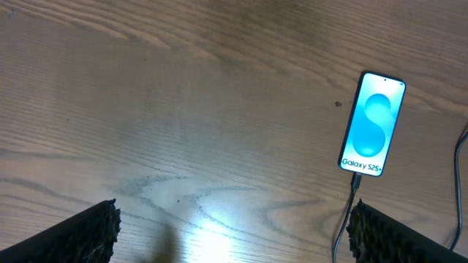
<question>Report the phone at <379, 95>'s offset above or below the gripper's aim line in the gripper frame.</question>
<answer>down 4.0cm</answer>
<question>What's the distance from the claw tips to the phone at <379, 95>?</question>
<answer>37.0cm</answer>
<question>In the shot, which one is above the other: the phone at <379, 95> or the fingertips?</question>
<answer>the phone at <379, 95></answer>
